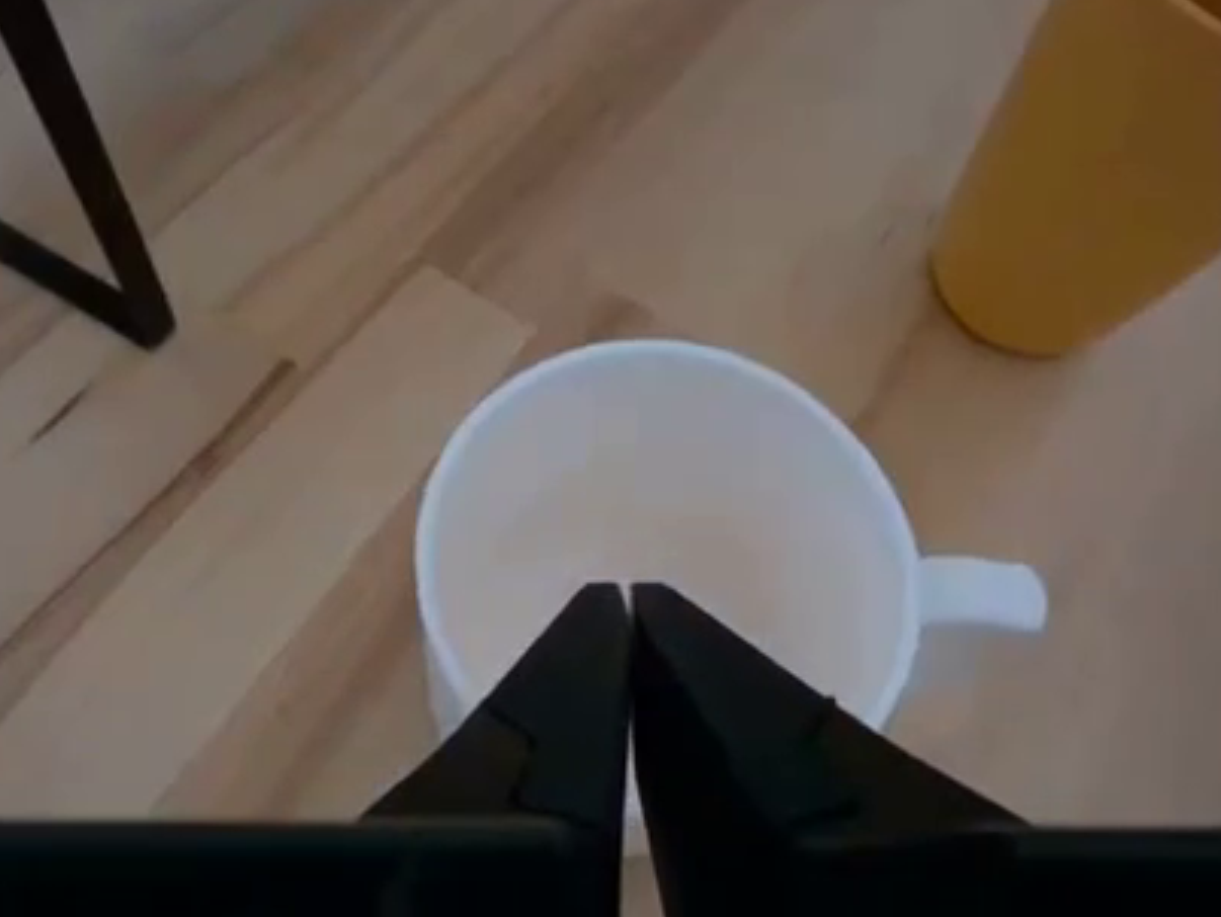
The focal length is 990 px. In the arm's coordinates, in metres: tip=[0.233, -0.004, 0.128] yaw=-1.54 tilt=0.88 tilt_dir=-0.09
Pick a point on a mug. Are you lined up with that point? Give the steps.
Mug: pixel (666, 545)
Going straight down, the gripper lands at: (509, 848)
Offset right in the image: about 0.029 m
Offset up in the image: about 0.056 m
Image right, in the arm's axes = (cos(yaw), sin(yaw)) = (cos(-1.54), sin(-1.54)) = (0.031, -1.000)
Image up, in the arm's axes = (-sin(yaw), cos(yaw)) = (1.000, 0.031)
Move = offset right * image right + offset up * image up = 0.029 * (0.031, -1.000) + 0.056 * (1.000, 0.031) = (0.057, -0.027) m
Target = tip + move = (0.233, -0.004) + (0.057, -0.027) = (0.290, -0.031) m
Length of the move = sqrt(0.057^2 + (-0.027)^2) = 0.063 m
Lined up (within 0.02 m)? 0.063 >= 0.02, so no
